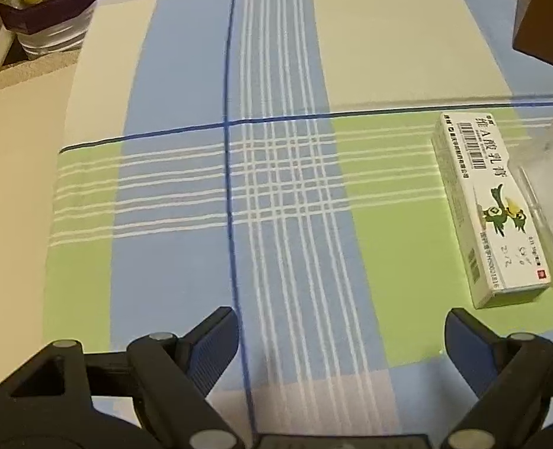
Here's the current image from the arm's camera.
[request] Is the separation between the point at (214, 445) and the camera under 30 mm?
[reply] No
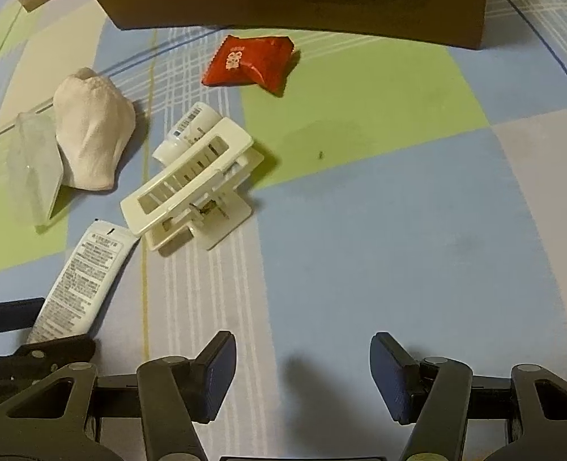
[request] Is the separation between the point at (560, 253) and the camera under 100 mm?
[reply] No
